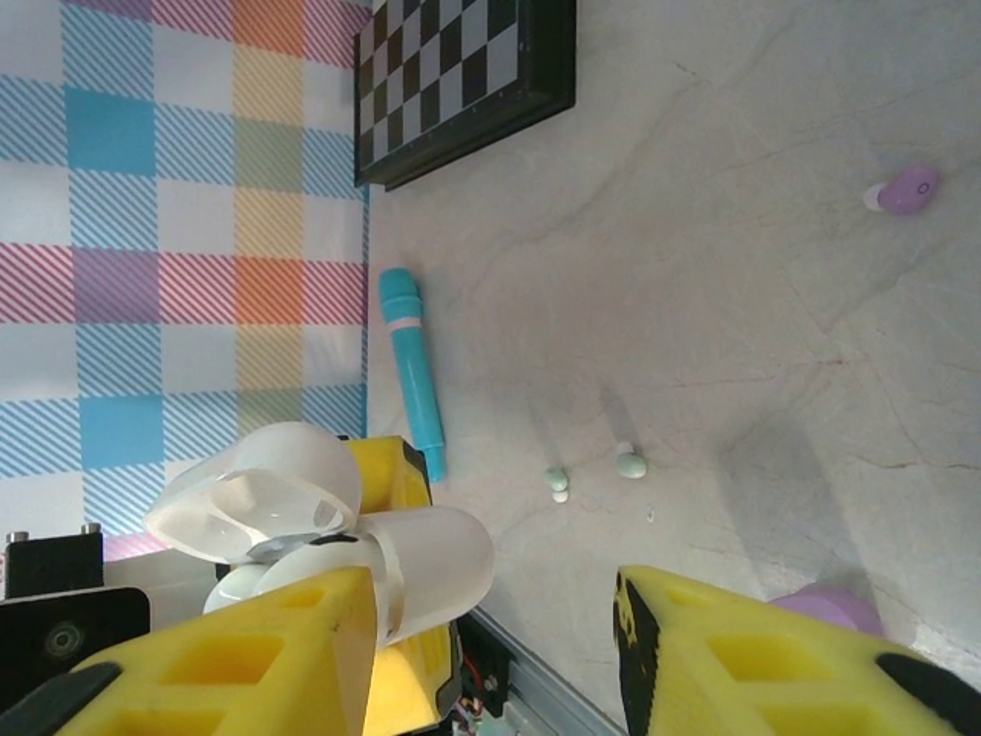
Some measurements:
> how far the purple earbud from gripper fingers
10.4 inches
